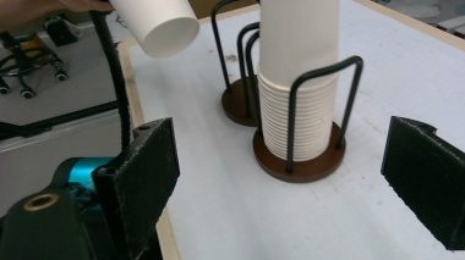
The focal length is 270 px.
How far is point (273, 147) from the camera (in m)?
0.285
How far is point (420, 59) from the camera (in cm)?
42.3
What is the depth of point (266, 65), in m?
0.223
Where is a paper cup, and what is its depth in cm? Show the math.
Pixel: (160, 21)
Endpoints: (129, 28), (198, 28)
Span in the image = 198 - 129 = 69 px
Actual span: about 5.6 cm
Depth = focal length * actual span / span in the image = 270 * 5.6 / 69 = 21.9 cm
